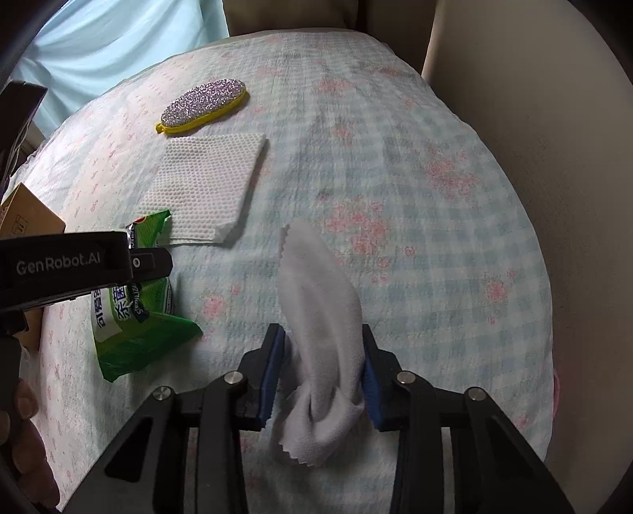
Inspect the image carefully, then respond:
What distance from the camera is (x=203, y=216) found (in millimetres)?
153

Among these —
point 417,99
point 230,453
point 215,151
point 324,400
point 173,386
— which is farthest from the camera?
point 417,99

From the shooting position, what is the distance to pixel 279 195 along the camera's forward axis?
0.160m

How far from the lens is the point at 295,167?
0.553 ft

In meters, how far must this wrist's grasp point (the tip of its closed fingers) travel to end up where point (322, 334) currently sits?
0.032

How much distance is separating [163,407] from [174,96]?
405 mm

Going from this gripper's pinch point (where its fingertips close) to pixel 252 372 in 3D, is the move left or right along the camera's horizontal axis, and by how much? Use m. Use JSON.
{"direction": "left", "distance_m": 0.025}

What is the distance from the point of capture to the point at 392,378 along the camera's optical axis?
7.8 cm

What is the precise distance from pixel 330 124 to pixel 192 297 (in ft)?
0.586

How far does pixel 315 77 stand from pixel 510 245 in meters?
0.280

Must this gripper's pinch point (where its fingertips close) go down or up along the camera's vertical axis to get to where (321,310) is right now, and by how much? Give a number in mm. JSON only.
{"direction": "up", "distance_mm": 20}

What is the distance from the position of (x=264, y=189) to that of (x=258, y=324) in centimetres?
9.3

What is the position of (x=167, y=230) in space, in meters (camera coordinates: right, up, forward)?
(-0.110, 0.030, 0.153)

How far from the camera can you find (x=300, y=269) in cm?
11.0

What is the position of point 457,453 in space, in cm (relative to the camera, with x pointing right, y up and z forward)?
(4.7, -6.1, 5.4)

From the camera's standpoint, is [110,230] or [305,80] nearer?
[110,230]

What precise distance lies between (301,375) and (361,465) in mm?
62

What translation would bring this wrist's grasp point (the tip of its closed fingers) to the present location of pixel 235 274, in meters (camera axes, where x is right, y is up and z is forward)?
(-0.049, 0.035, 0.009)

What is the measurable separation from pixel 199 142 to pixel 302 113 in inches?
3.94

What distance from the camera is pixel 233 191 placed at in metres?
0.158

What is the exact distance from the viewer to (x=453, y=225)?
145 millimetres

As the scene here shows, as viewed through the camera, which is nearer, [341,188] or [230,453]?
[230,453]

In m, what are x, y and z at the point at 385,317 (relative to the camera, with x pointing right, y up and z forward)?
(0.037, -0.025, 0.127)

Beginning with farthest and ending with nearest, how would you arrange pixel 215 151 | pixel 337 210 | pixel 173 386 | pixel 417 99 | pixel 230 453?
1. pixel 417 99
2. pixel 215 151
3. pixel 337 210
4. pixel 173 386
5. pixel 230 453

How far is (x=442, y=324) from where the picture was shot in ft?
0.402

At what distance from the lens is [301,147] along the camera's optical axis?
0.579 feet

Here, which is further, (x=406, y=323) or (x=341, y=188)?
(x=341, y=188)
